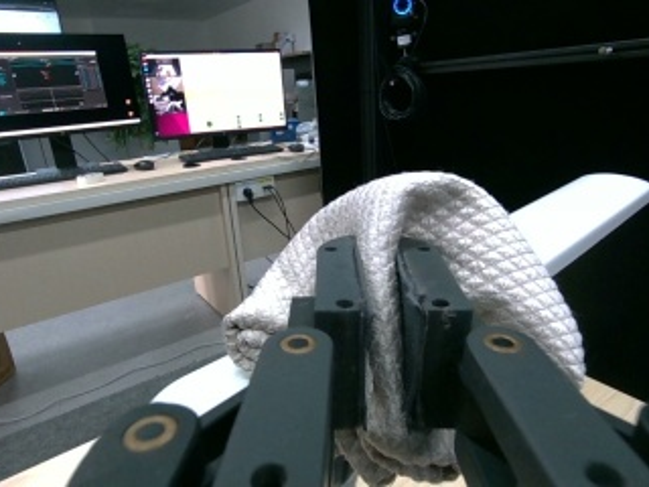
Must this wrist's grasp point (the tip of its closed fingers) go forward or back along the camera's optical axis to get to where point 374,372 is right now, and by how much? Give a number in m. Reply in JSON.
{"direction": "back", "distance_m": 0.023}

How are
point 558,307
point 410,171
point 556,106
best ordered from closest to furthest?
point 558,307 → point 556,106 → point 410,171

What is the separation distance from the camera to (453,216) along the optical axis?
0.11 m

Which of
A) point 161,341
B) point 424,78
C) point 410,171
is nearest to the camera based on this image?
point 424,78

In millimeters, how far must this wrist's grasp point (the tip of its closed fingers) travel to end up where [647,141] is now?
1157

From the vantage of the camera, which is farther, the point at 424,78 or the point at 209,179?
the point at 209,179

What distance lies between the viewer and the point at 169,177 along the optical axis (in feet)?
5.18

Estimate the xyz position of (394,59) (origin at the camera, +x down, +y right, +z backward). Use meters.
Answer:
(-0.612, 0.234, -1.458)

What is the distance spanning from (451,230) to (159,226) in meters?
1.64

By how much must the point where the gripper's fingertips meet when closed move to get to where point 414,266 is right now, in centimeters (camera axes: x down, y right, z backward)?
(-0.3, 0.6, 2.2)

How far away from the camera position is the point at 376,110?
1532 mm

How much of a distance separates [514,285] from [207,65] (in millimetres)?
2028

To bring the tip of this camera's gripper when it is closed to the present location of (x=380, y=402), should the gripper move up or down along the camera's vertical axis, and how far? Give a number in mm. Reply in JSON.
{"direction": "down", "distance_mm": 24}

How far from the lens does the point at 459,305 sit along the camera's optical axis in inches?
2.99

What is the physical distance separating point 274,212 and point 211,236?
276 mm

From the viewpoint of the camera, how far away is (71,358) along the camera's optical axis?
6.073ft

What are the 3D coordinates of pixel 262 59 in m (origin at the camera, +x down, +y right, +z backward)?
(-0.820, -0.275, -1.971)

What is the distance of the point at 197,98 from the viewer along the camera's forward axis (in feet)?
6.29

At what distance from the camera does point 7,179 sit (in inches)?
60.61

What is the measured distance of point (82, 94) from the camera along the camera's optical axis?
1.72 meters

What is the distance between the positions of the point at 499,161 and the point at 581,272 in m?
0.39

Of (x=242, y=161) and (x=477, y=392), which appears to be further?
(x=242, y=161)

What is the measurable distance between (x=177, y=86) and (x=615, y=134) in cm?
161.8

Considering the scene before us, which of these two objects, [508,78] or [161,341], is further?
[161,341]

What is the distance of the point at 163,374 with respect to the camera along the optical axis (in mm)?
1709

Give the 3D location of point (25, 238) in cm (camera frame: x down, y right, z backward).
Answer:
(-1.6, -93.1, -138.9)

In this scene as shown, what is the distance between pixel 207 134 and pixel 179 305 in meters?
0.87
